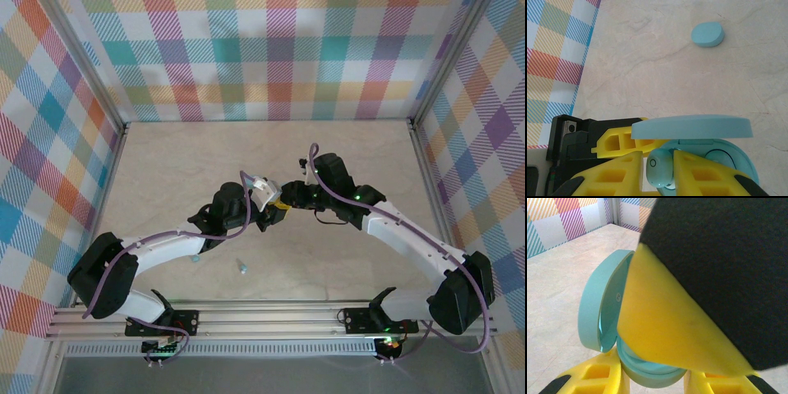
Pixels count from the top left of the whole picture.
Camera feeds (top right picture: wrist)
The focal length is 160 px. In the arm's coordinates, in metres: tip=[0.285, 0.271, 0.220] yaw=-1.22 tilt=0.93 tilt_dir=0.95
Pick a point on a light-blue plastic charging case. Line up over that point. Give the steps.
Light-blue plastic charging case: at (739, 157)
Spot straight below the gripper: (658, 159)
Error right in the image ~ 0.041 m
Error up in the image ~ 0.001 m
Image right, in the arm's axes = (cos(yaw), sin(yaw)) = (cos(-1.22), sin(-1.22)) = (0.344, -0.939)
Image up, in the arm's axes = (-sin(yaw), cos(yaw)) = (0.939, 0.344)
Move = error right * image right + error up * image up = 0.041 * (0.344, -0.939) + 0.001 * (0.939, 0.344) = (0.015, -0.038) m
New position = tip + move = (0.285, 0.271) + (0.015, -0.038) = (0.300, 0.233) m
Length of the move = sqrt(0.015**2 + (-0.038)**2) = 0.041 m
Lined up before the move (within 0.02 m)? 0.041 >= 0.02, so no
